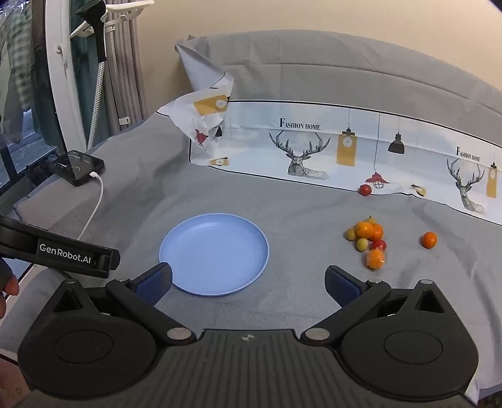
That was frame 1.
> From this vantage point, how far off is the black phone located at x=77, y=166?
approx. 36.4 centimetres
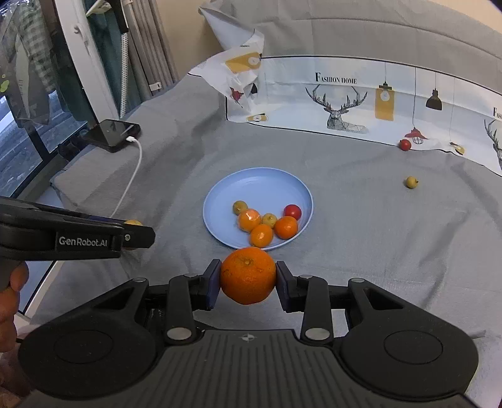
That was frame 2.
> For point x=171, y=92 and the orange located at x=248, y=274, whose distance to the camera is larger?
point x=171, y=92
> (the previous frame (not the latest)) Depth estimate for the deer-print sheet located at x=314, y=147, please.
approx. 70.2 centimetres
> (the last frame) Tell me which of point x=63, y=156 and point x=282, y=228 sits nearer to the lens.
point x=282, y=228
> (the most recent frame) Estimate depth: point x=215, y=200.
approx. 44.7 centimetres
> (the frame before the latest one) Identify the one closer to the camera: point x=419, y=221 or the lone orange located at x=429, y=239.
the lone orange located at x=429, y=239
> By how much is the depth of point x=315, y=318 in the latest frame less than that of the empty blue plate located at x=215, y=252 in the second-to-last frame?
35.7 centimetres
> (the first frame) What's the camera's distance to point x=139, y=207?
approx. 47.2 centimetres
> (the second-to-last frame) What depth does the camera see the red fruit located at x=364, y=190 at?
approx. 56.0 centimetres
